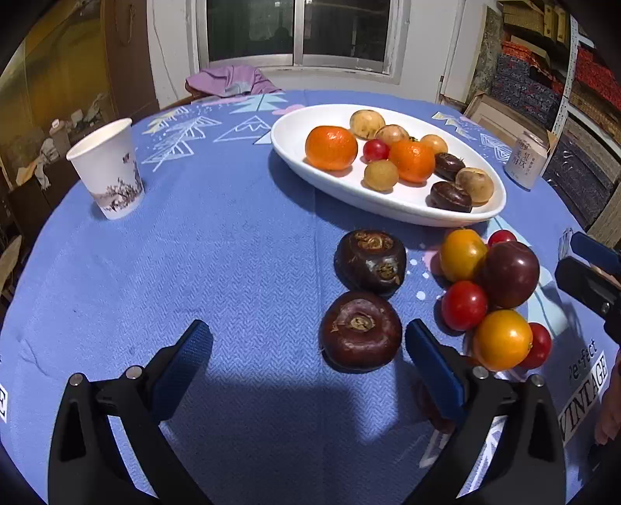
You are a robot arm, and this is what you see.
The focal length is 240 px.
camera to pixel column 301, row 163 longer than camera to pixel column 427, row 408?
(A) No
(B) Yes
Answer: (B)
Where along the depth axis is pixel column 364, row 379, counting from the camera?
(A) 0.05 m
(B) 0.11 m
Answer: (B)
Please identify which of pixel column 247, row 214 and pixel column 295, row 119 is nearest the camera.
(A) pixel column 247, row 214
(B) pixel column 295, row 119
Answer: (A)
Tell me the distance from the camera to pixel column 254, row 382.
(A) 0.11 m
(B) 0.19 m
Answer: (A)
If I'm looking through this camera, how far away is pixel column 391, row 186?
(A) 0.19 m
(B) 0.11 m
(C) 0.07 m
(D) 0.31 m
Answer: (A)
I'm wondering how far pixel column 295, row 119 is from pixel column 391, row 186.
(A) 0.15 m
(B) 0.09 m
Answer: (A)
